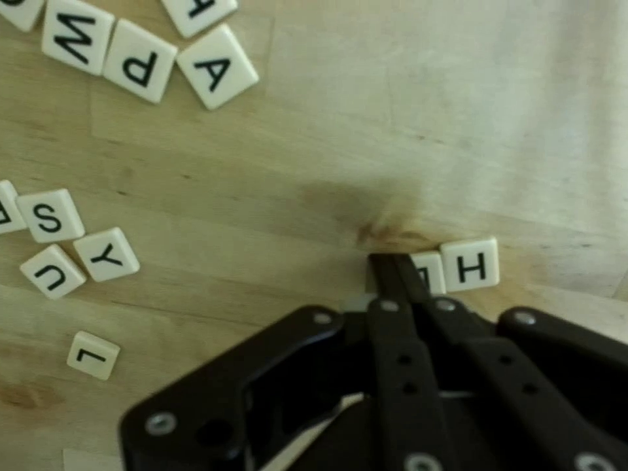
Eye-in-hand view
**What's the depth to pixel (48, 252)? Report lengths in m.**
0.18

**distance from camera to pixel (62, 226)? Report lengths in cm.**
17

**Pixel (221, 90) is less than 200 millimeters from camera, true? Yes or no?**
Yes.

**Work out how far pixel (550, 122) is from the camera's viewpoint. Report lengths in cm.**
15

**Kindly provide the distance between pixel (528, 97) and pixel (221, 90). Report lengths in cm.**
9

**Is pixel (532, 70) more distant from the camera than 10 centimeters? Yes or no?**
Yes.

